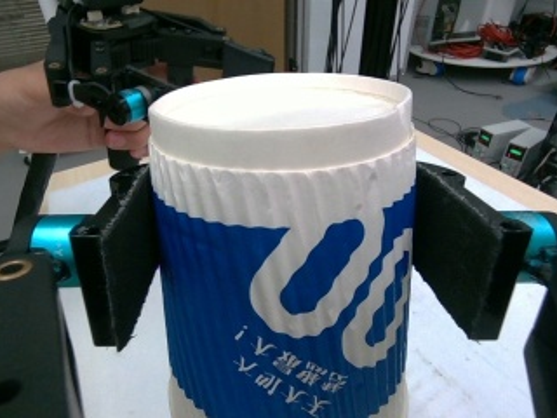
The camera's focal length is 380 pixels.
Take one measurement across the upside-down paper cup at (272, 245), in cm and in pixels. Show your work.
True span ~ 5.7 cm
Opposite edges: (161, 245), (411, 245)
Span in pixels = 411 - 161 = 250 px
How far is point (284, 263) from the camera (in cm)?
7.2
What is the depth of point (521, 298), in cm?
33.2
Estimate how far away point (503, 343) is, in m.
0.298
